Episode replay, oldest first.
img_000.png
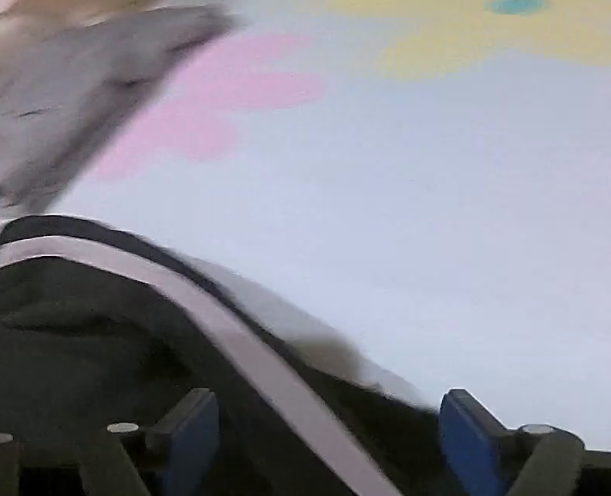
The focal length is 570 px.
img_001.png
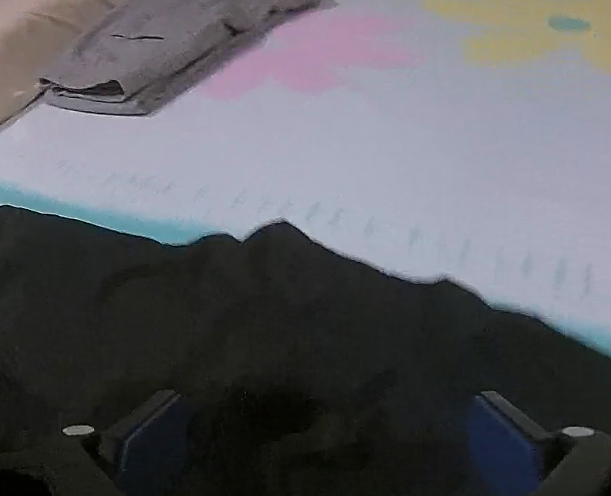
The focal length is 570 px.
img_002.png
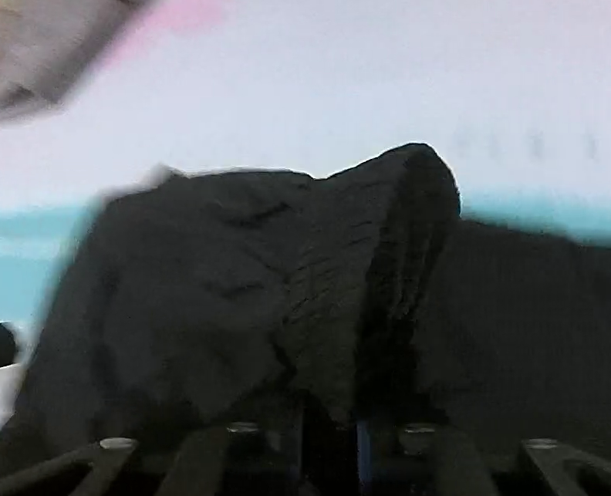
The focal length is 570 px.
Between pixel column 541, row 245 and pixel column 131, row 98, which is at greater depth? pixel column 131, row 98
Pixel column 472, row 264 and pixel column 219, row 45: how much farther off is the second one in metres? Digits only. 0.216
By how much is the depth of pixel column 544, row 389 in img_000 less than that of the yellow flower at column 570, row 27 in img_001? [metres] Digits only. 0.304
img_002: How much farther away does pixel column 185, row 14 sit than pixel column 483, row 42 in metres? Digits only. 0.188
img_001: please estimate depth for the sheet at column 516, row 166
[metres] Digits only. 0.372
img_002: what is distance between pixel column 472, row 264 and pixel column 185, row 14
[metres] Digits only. 0.411
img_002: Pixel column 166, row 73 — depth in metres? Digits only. 0.451
